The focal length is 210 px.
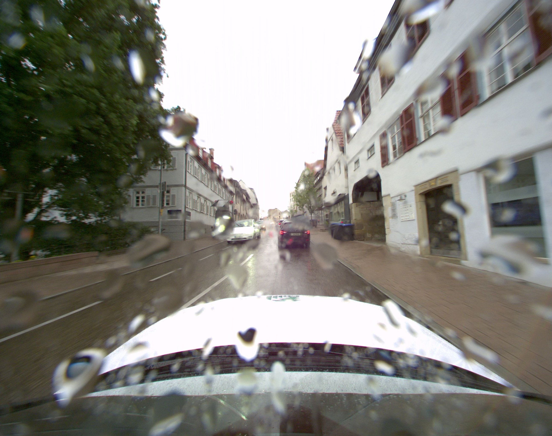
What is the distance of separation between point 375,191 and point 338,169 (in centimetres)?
350

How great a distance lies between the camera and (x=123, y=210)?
11226 mm

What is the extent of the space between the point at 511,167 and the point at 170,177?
59.1ft

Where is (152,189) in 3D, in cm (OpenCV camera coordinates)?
(-975, -209, 1585)

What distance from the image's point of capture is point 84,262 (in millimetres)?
7207

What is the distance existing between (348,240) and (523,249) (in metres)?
8.27

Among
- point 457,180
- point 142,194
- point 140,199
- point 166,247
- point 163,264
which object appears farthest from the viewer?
point 140,199

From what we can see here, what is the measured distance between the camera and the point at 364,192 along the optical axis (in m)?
14.1

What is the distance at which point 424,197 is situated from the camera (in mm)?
7229

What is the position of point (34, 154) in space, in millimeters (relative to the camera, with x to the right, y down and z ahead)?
(-8124, -2042, 6850)

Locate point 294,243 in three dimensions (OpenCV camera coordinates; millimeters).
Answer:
(755, 1379, 10632)

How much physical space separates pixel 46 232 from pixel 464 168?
51.0 ft

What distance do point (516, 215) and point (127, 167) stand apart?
13020 mm

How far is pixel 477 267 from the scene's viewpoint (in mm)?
5143

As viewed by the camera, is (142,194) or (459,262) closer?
(459,262)

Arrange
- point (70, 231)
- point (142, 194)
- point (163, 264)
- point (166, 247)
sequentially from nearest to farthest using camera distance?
point (163, 264)
point (70, 231)
point (166, 247)
point (142, 194)

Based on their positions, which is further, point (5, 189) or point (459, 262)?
point (5, 189)

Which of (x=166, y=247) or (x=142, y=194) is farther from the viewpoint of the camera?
(x=142, y=194)

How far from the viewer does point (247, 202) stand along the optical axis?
203 ft

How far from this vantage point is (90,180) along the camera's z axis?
936cm

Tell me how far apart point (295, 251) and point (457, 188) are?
20.7 ft

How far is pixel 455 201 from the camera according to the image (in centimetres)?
574

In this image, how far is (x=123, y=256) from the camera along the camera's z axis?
33.8ft
